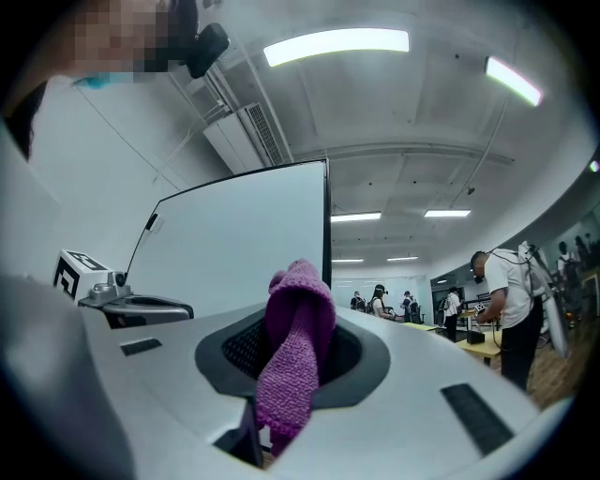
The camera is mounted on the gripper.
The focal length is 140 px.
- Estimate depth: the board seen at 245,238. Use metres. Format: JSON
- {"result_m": 0.42}
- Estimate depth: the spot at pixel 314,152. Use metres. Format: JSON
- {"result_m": 2.11}
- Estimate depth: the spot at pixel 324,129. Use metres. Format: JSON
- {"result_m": 1.79}
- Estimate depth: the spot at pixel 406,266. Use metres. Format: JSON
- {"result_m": 4.54}
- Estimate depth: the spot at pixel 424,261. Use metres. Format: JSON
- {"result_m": 4.38}
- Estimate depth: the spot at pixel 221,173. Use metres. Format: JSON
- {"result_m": 1.93}
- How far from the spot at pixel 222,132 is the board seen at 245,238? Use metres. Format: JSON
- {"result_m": 1.73}
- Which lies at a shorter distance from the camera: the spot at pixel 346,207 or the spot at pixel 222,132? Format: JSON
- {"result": "spot at pixel 222,132"}
